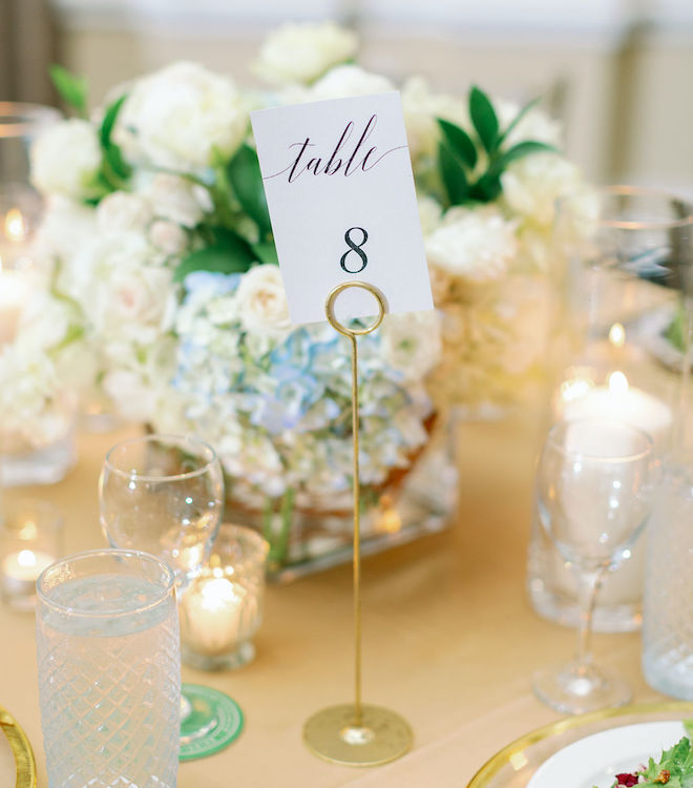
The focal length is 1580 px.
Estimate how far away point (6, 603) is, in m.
1.096
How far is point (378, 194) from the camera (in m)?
0.884
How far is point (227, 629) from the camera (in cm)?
102.6
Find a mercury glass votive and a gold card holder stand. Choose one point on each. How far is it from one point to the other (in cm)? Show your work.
Mercury glass votive: at (225, 602), depth ~ 102.7 cm
Gold card holder stand: at (358, 718), depth ~ 96.8 cm
Gap across the image ~ 10.6 cm
Depth gap = 102.7 - 96.8 = 5.9 cm
Total distance = sqrt(gap across the image**2 + depth gap**2) = sqrt(10.6**2 + 5.9**2) = 12.1 cm
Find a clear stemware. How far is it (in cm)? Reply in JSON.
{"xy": [166, 516], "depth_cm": 94.0}
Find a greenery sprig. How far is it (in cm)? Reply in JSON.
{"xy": [480, 152], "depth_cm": 114.9}
